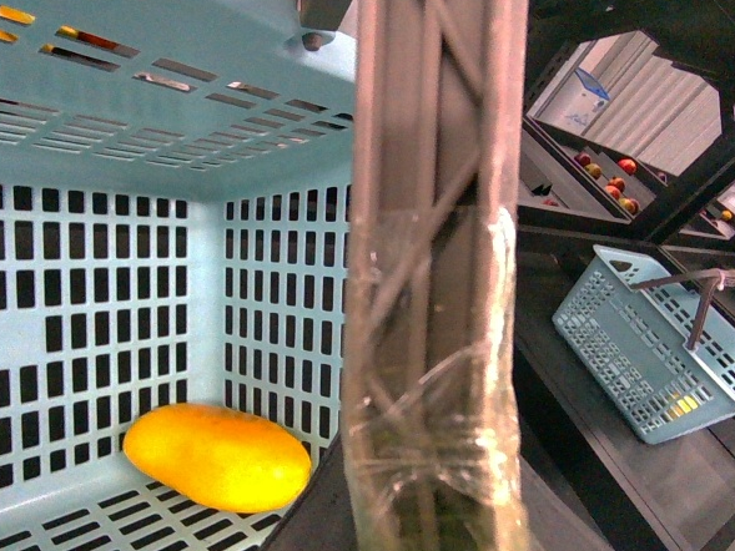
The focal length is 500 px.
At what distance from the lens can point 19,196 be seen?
0.275 metres

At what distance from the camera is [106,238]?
0.312 metres

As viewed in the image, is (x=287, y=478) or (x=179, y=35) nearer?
(x=179, y=35)

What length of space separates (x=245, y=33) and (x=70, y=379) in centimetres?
25.8

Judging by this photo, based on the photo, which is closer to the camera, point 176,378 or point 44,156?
point 44,156

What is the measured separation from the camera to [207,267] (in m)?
0.361

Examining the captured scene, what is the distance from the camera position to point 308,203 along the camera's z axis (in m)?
0.310

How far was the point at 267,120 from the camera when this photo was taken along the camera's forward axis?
8.74 inches

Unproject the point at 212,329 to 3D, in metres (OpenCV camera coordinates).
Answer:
(-0.115, 0.040, 0.366)

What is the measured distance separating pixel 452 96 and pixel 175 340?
12.87 inches

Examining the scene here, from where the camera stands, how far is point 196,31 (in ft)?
0.477

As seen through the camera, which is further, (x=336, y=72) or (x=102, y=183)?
(x=102, y=183)

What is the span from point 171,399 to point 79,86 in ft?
0.773

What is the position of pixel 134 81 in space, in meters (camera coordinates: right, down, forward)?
(-0.083, -0.069, 0.177)

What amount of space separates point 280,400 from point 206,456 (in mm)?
61

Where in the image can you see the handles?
(719, 281)

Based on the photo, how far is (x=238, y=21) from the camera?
0.467 ft

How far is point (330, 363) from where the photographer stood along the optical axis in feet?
1.019
